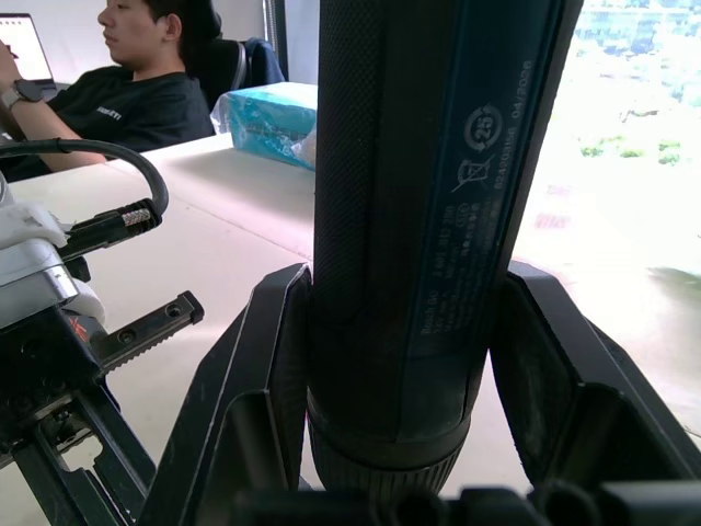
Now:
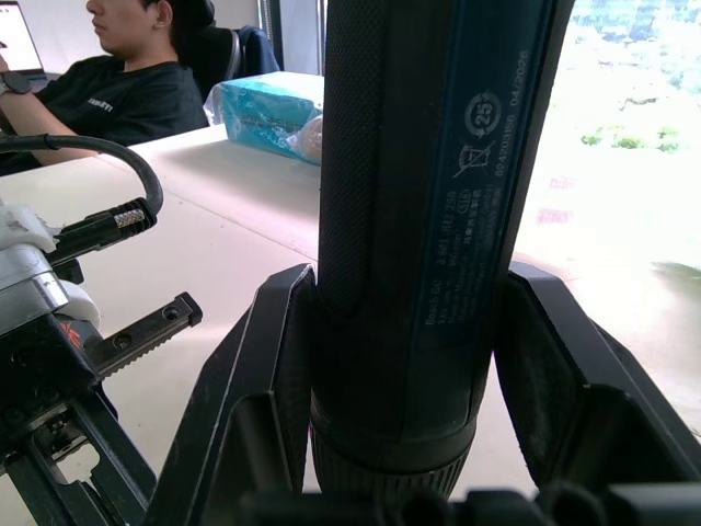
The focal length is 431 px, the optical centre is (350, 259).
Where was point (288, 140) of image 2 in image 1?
[293, 148]
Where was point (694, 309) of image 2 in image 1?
[689, 313]
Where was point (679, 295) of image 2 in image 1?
[675, 299]
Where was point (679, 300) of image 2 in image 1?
[675, 304]
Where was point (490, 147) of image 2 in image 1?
on the gripper
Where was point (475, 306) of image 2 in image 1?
on the gripper
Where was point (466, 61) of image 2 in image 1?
on the gripper
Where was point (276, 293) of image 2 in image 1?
on the gripper
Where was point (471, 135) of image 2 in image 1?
on the gripper
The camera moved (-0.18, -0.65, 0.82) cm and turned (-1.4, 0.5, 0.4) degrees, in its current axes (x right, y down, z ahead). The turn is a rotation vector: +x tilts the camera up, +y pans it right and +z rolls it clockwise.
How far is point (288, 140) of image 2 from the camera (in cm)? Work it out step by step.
In image 1: (293, 148)
Lens distortion: small
Corrected for the turn = (293, 148) rotated by (1.4, -0.5, -0.4) degrees = (288, 137)
Disparity in y = 137 - 140 = -3 px, too small to triangulate
Depth: about 61.4 cm
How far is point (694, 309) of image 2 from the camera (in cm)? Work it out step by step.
In image 1: (689, 313)
Lens distortion: too large to triangulate
Depth: about 31.7 cm
